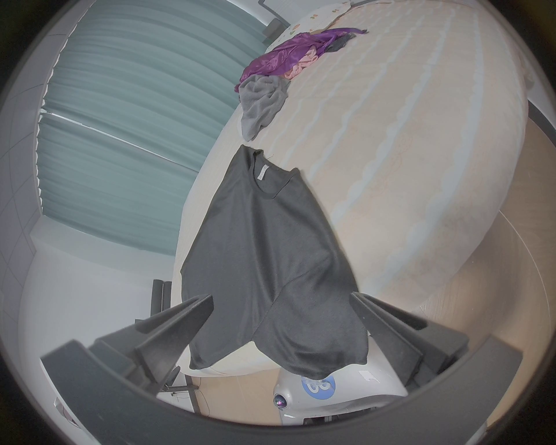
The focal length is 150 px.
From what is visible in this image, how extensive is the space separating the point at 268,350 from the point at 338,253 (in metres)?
0.160

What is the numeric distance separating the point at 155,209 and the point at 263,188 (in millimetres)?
2101

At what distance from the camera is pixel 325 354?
0.119 metres

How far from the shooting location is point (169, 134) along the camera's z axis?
1.165 meters

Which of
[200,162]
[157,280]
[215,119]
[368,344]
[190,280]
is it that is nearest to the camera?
[368,344]

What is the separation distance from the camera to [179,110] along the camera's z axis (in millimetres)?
1056

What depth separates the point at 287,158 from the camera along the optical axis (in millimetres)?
260

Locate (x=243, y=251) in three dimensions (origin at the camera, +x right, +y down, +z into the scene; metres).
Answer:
(-0.062, 0.054, 0.268)

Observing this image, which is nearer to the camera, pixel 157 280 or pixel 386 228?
pixel 386 228

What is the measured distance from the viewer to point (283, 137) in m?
0.292

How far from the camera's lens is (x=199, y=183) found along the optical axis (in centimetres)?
100.3

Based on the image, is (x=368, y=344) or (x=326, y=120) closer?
(x=368, y=344)

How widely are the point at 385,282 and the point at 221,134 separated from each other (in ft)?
4.364

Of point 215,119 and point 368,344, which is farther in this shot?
point 215,119

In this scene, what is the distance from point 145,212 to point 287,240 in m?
2.285

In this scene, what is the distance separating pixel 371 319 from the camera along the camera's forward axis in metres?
0.061

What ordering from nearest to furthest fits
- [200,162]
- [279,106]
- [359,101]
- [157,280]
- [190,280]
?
[359,101]
[279,106]
[190,280]
[200,162]
[157,280]

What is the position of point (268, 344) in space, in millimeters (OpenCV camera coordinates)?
(-13, 165, 167)

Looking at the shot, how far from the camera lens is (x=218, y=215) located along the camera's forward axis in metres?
0.409

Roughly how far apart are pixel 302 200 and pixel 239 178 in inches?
9.25

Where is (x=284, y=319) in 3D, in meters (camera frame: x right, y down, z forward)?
(0.008, 0.118, 0.162)

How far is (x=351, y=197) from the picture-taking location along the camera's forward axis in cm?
15.2

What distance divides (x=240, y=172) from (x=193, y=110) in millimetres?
1399
